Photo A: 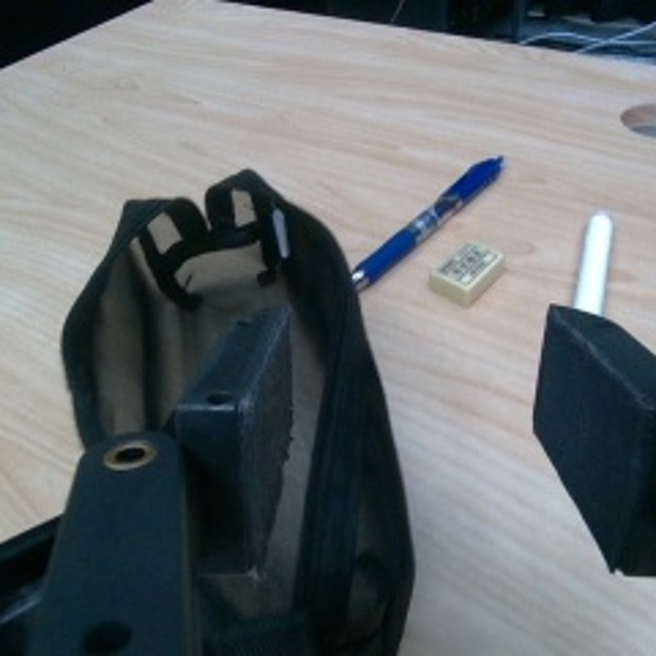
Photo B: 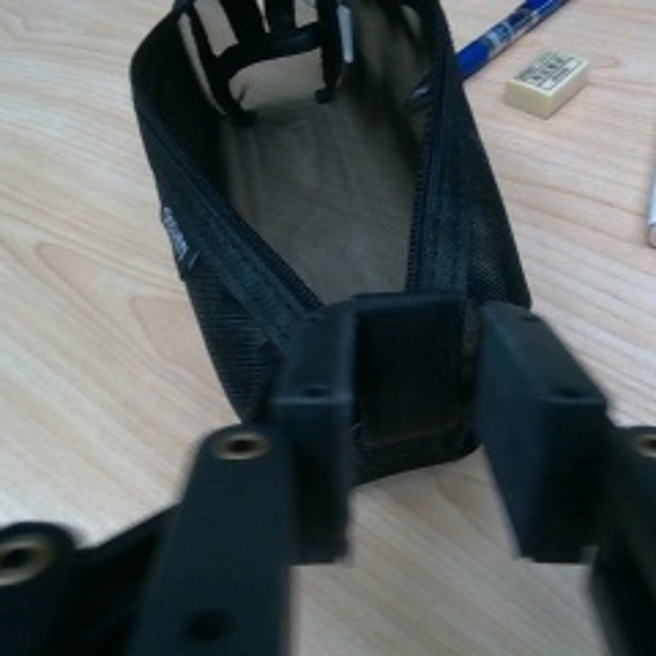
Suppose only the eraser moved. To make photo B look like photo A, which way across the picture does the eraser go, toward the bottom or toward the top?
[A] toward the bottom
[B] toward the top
[A]

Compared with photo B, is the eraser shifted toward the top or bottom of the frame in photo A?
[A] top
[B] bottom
[B]

